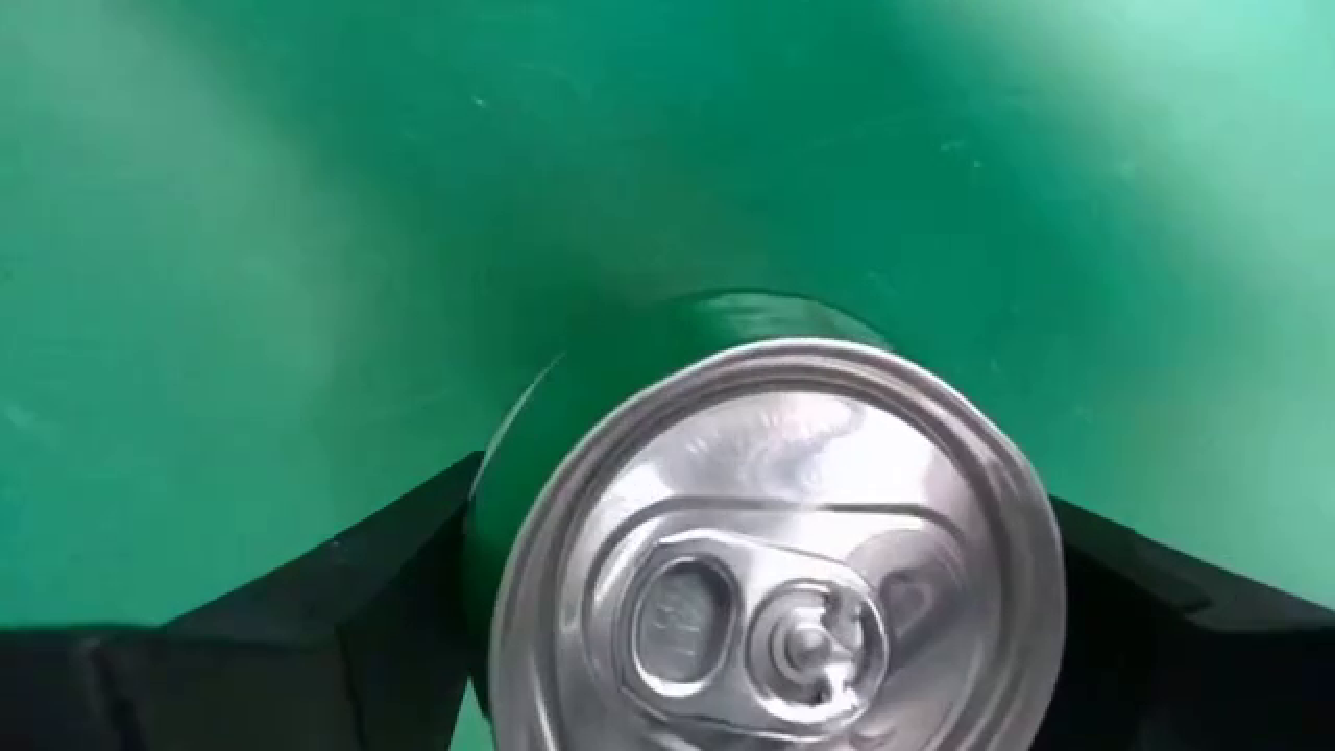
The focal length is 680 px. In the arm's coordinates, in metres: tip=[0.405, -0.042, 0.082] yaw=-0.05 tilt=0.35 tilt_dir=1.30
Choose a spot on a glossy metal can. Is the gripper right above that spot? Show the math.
Glossy metal can: at (772, 545)
Going straight down, the gripper lands at: (728, 484)
Gap right in the image: about -0.003 m
Gap up in the image: about 0.002 m
Image right, in the arm's axes = (cos(yaw), sin(yaw)) = (cos(-0.05), sin(-0.05)) = (0.999, -0.050)
Image up, in the arm's axes = (-sin(yaw), cos(yaw)) = (0.050, 0.999)
Move = gap right * image right + gap up * image up = -0.003 * (0.999, -0.050) + 0.002 * (0.050, 0.999) = (-0.003, 0.002) m
Target = tip + move = (0.405, -0.042) + (-0.003, 0.002) = (0.402, -0.040) m
Length of the move = sqrt((-0.003)^2 + 0.002^2) = 0.004 m
Lined up (within 0.02 m)? 0.004 < 0.02, so yes
